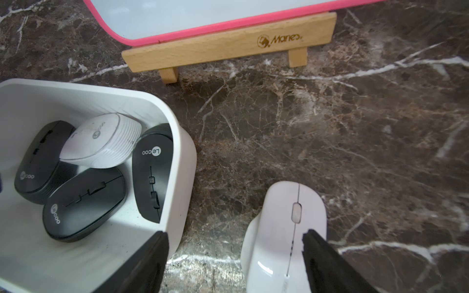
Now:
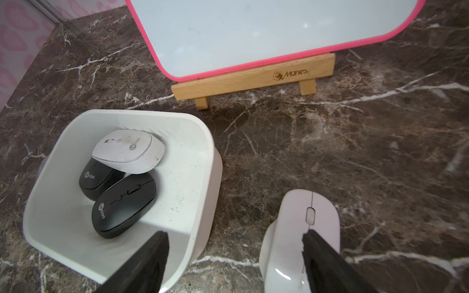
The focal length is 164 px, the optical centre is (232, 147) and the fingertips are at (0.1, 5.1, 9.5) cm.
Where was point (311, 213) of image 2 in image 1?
[298, 209]
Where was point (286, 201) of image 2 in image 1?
[271, 195]
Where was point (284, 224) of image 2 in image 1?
[268, 219]
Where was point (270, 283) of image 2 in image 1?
[253, 279]
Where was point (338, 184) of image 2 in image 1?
[326, 173]
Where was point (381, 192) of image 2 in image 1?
[370, 180]
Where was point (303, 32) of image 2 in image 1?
out of view
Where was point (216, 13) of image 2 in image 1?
out of view
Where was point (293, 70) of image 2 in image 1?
[282, 35]
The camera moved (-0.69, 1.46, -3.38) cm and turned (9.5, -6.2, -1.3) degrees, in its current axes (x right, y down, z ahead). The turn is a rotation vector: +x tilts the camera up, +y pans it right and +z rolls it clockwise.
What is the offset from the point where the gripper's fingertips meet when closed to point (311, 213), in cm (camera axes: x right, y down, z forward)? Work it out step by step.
Match in image 1: (298, 209)
Lens distortion: small
With the camera's turn undone = (298, 209) rotated by (-9.5, 6.2, 1.3) degrees = (325, 249)
Parallax in y = 249 - 213 = 36 px
Pixels from centre = 249 - 147 = 102 px
Depth = (focal length · move down - pixels from centre · move ahead) / parallax = (164 · 1.46 - 102 · (-3.38)) / 36 = (239.44 - (-344.76)) / 36 = 584.2 / 36 = 16.2 cm
Right of the camera ≈ 7.8 cm
Down from the camera ≈ 6.1 cm
From the fingertips = (right, down, depth) - fingertips = (7.8, 6.1, 16.2) - (0.1, 5.1, 9.5) = (7.7, 1.0, 6.7) cm
If I closed now, would that point be between the fingertips? no
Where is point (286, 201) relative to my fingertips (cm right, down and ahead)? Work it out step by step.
Match in image 1: (271, 195)
Lens distortion: small
With the camera's turn undone = (271, 195) rotated by (-9.5, 6.2, 1.3) degrees = (292, 230)
Parallax in y = 230 - 201 = 29 px
Pixels from centre = 230 - 147 = 83 px
Depth = (focal length · move down - pixels from centre · move ahead) / parallax = (164 · 1.46 - 83 · (-3.38)) / 29 = (239.44 - (-280.54)) / 29 = 519.98 / 29 = 17.9 cm
Right of the camera ≈ 5.9 cm
Down from the camera ≈ 5.6 cm
From the fingertips = (right, down, depth) - fingertips = (5.9, 5.6, 17.9) - (0.1, 5.1, 9.5) = (5.8, 0.5, 8.4) cm
If I closed now, would that point be between the fingertips? no
